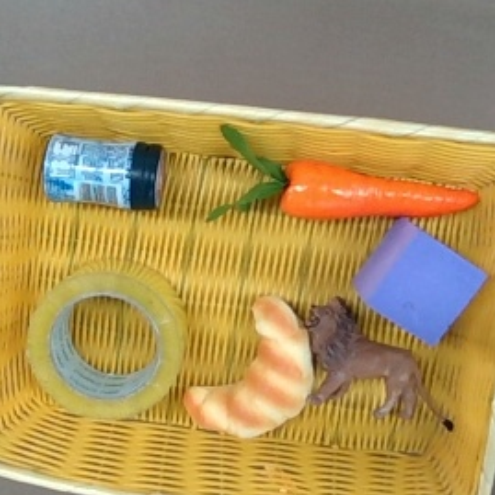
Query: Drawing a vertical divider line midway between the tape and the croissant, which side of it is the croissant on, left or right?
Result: right
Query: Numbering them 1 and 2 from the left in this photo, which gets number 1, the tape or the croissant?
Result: the tape
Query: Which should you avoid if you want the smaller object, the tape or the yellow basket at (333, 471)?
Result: the yellow basket
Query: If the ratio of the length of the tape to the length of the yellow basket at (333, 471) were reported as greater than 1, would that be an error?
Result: yes
